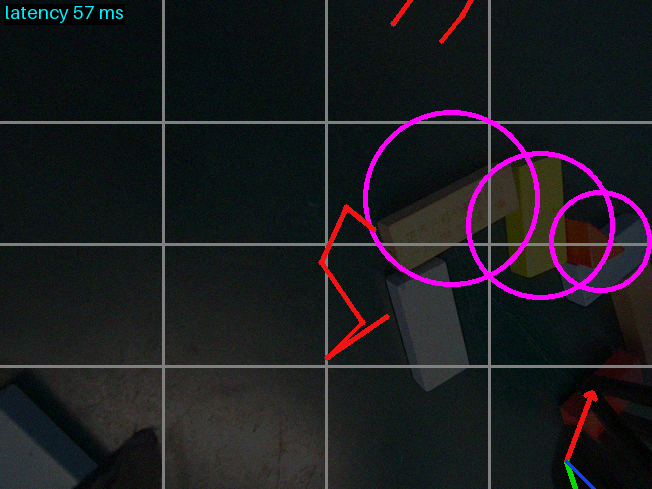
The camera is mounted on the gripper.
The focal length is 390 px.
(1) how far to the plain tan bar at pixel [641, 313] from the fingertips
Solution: Approximately 24.5 cm.
